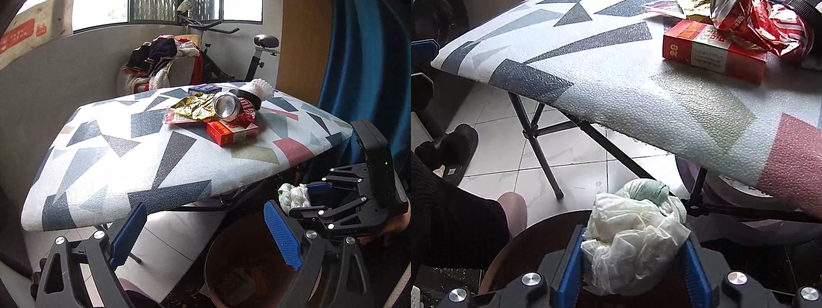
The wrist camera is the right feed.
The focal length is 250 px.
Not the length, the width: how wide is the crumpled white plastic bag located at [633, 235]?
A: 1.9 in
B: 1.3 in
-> A
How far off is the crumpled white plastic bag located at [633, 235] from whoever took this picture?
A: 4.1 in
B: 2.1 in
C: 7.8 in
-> A
